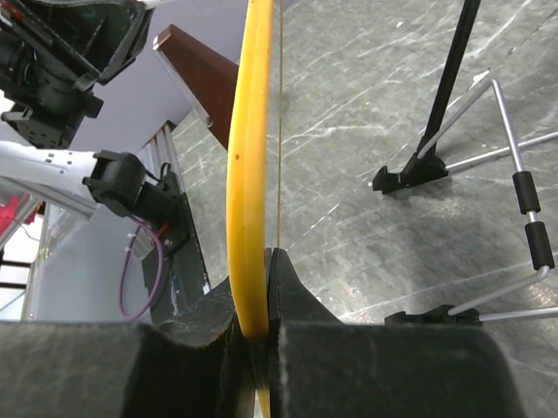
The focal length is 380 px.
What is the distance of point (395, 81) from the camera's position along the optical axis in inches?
19.10

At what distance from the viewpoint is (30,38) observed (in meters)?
0.33

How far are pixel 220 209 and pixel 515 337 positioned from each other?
1.412 ft

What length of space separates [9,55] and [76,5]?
0.10 m

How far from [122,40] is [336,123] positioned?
293 millimetres

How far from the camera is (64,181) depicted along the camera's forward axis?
58.0 centimetres

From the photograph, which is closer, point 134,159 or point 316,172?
point 316,172

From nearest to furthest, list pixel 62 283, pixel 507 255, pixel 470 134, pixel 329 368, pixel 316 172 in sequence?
1. pixel 329 368
2. pixel 507 255
3. pixel 470 134
4. pixel 316 172
5. pixel 62 283

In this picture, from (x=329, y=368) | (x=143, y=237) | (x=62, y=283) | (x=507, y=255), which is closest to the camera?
(x=329, y=368)

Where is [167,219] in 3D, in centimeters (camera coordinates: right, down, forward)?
(-19.3, 1.8, 66.1)

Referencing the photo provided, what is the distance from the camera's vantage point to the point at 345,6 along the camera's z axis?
0.64 m

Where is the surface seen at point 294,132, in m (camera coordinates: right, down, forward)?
(0.023, -0.114, 0.571)

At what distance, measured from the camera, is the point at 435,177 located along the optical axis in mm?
381

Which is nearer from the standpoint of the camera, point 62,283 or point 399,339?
point 399,339

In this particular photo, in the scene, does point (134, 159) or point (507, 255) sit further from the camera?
point (134, 159)

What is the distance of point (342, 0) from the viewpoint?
0.66 meters

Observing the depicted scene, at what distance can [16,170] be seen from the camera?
1.839 ft

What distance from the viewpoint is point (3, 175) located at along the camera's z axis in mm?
567

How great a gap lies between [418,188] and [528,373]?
0.19m

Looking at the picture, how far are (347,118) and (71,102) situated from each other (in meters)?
0.33

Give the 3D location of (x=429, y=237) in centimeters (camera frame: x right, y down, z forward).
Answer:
(14.3, 2.7, 36.1)

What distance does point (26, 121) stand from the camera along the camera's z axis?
0.43 meters

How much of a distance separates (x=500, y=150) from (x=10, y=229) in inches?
59.98
